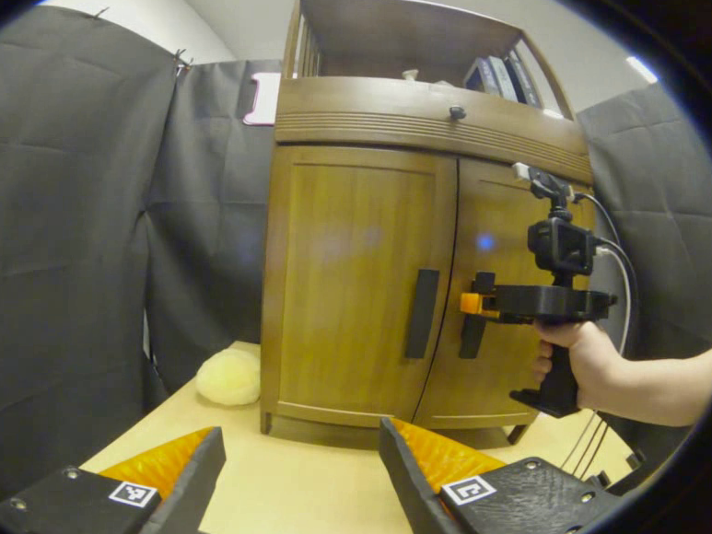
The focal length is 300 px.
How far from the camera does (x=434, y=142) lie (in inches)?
18.57

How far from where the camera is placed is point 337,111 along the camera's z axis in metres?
0.473

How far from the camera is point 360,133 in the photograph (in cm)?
47.3

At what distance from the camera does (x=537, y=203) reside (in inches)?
17.98

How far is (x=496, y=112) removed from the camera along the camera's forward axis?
455mm

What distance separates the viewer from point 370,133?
47.3 cm
